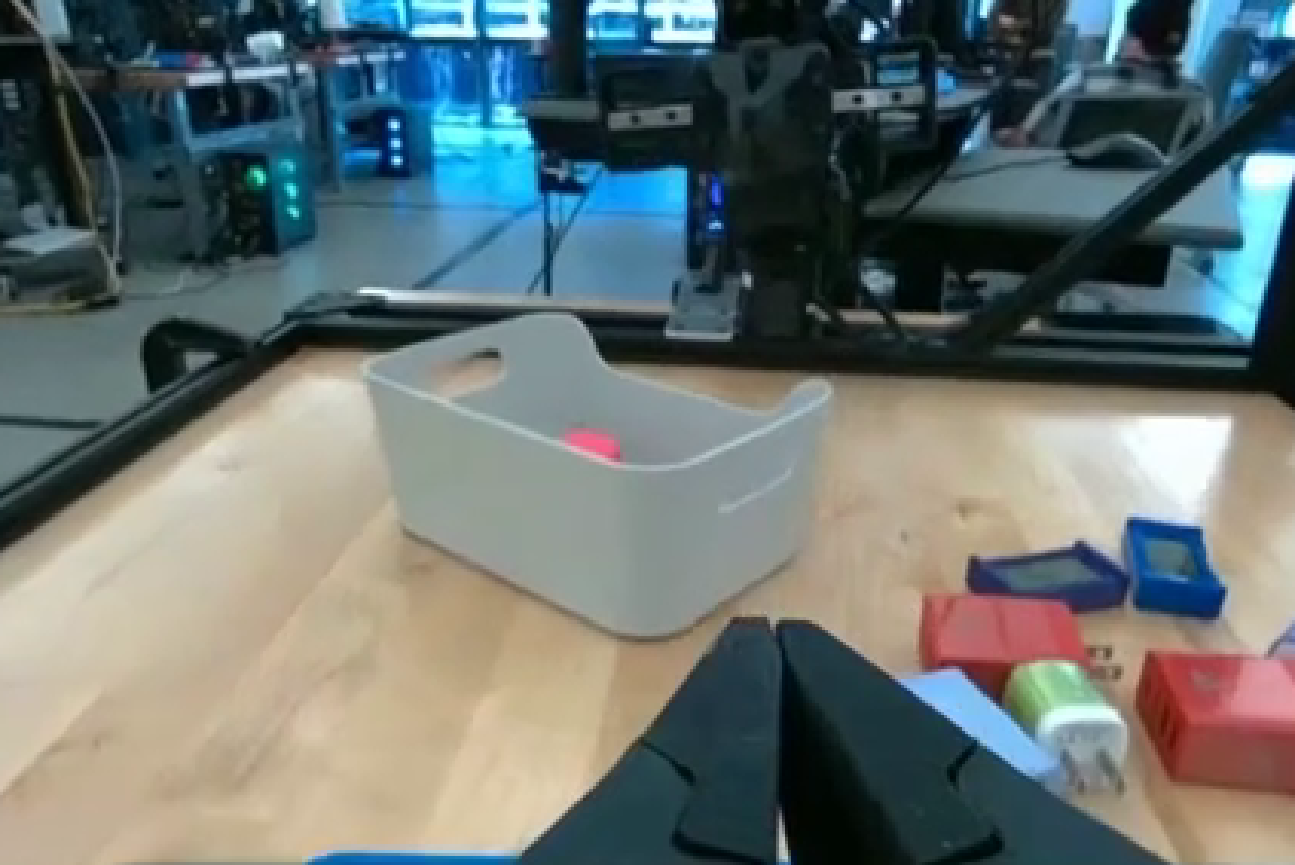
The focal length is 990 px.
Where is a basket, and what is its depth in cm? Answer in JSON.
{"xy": [639, 536], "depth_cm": 39.0}
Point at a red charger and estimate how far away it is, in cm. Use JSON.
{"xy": [1250, 725], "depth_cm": 33.3}
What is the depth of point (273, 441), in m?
0.607
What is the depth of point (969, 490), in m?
0.569
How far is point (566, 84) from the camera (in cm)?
121.6
